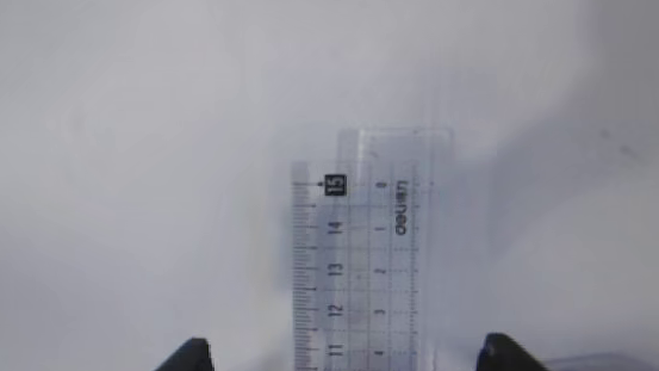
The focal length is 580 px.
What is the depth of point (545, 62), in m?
0.146
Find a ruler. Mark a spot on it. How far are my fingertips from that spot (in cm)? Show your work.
Where the fingertips would meet: at (341, 352), depth ≈ 12.1 cm
Ruler: at (361, 210), depth ≈ 13.6 cm
Forward = object depth − fingertip depth = 13.6 − 12.1 = 1.5 cm
Right of the fingertips ≈ 0.5 cm
Down from the fingertips ≈ -3.0 cm
Total distance = √(forward² + right² + down²) = √(1.5² + 0.5² + (-3.0)²) = 3.4 cm
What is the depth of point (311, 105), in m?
0.156
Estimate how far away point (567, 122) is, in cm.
14.6
